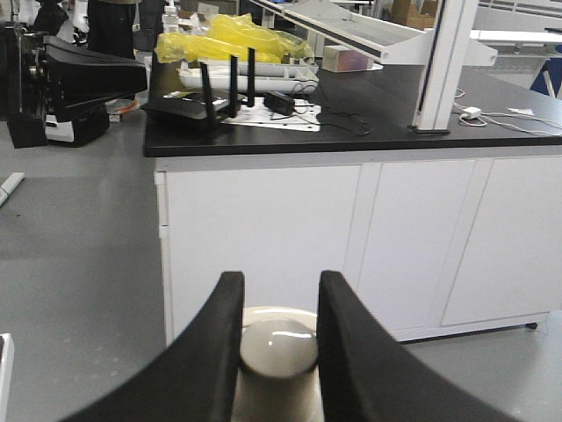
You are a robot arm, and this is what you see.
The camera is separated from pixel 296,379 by 0.10 m.
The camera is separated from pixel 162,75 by 1.54 m.
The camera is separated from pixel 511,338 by 1.55 m.
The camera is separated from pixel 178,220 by 1.05 m.
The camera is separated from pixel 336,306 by 0.09 m.
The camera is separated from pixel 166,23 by 1.83 m.
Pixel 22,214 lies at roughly 2.29 m from the camera.
